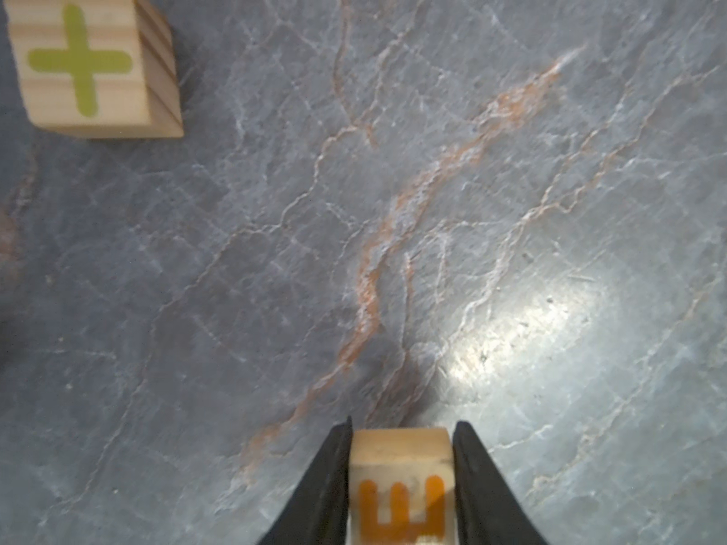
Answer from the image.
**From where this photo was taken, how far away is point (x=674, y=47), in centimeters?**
~8.6 cm

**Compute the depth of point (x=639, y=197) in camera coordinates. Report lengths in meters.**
~0.094 m

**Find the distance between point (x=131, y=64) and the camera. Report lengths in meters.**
~0.083 m

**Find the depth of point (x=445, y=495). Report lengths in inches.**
~3.1 in

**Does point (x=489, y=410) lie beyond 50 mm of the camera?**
yes

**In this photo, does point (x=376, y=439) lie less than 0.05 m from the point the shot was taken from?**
no

